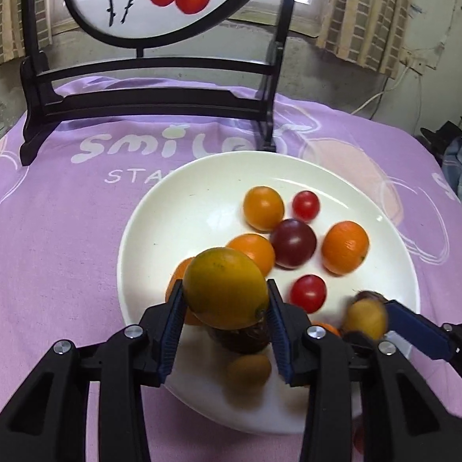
<question>which way does the white plate at (191,211) move in the image to get to the glossy red tomato at (307,293), up or down?</question>
<answer>down</answer>
<question>In this wrist-camera image, is the larger smooth yellow-orange fruit at (224,284) farther from the camera than the purple cloth at (18,270) or closer to it?</question>
<answer>closer</answer>
<question>Is the 18 mm opening of the gripper wide enough for the larger smooth yellow-orange fruit at (224,284)?</question>
<answer>no</answer>
<question>Which way along the image's horizontal axis does the purple cloth at (18,270) need to go to meet the glossy red tomato at (307,293)? Reply with left or right.</question>
<answer>right</answer>
<question>With the larger smooth yellow-orange fruit at (224,284) as the fixed target, is the white plate at (191,211) moved down or up in the image?</question>
<answer>down</answer>
<question>Looking at this image, is the glossy red tomato at (307,293) placed to the right or the left of the larger smooth yellow-orange fruit at (224,284)?</question>
<answer>right</answer>
<question>When the larger smooth yellow-orange fruit at (224,284) is moved over to the white plate at (191,211), does it end up farther from the camera or closer to it?</question>
<answer>farther</answer>
